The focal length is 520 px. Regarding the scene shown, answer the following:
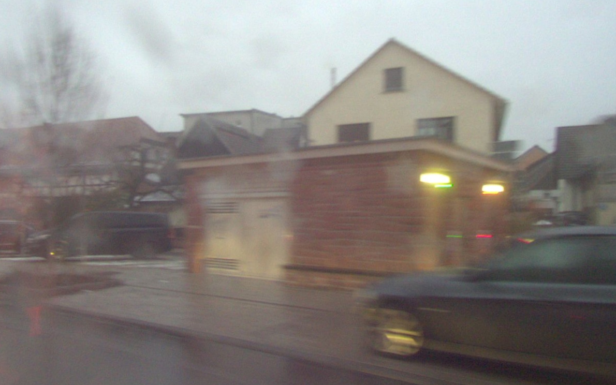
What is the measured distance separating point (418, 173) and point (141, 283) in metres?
6.72

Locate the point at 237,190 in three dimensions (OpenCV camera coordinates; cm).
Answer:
(-180, -5, 1301)

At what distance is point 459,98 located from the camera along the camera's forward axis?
2439 cm

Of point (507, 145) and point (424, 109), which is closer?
point (507, 145)

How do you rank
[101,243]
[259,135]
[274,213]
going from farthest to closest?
[259,135]
[101,243]
[274,213]

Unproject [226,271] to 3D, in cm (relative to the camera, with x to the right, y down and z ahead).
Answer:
(-210, 199, 1311)

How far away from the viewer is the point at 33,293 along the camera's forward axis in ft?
32.9

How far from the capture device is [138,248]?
19.2 meters

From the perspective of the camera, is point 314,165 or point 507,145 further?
point 507,145

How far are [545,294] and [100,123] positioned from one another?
10.3 meters

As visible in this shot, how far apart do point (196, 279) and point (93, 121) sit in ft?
15.0

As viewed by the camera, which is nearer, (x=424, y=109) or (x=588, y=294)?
(x=588, y=294)

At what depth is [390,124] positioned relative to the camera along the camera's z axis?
83.4 ft

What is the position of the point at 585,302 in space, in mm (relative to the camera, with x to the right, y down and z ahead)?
(2308, 902, 4576)

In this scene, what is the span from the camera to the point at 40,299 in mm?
9927

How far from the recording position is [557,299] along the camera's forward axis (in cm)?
465

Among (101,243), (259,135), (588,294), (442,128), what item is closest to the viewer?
(588,294)

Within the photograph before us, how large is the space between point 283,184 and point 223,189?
6.41ft

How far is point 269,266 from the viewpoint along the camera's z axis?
40.4 feet

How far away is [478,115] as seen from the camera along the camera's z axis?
2408 cm

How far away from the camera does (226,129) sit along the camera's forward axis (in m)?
40.6

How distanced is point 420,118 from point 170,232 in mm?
12694

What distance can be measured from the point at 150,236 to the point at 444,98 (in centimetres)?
1454
